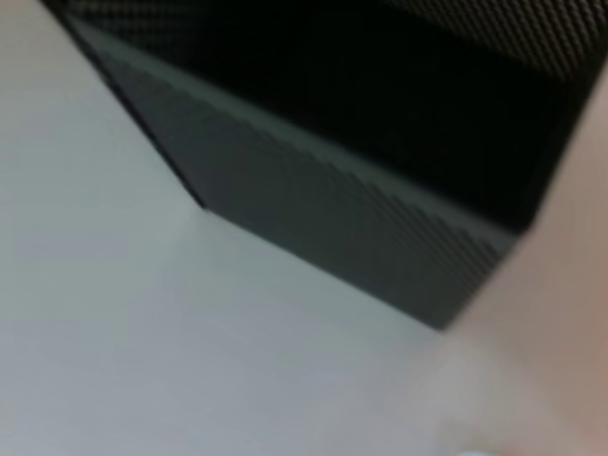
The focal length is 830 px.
The depth of the point at column 188, row 140 is 14.5cm.
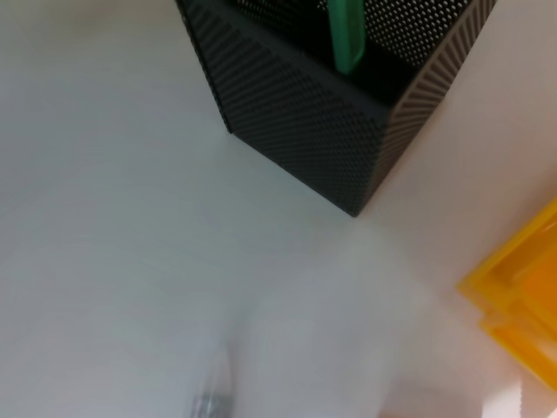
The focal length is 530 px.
The depth of the point at column 248, row 157 is 23.5cm.
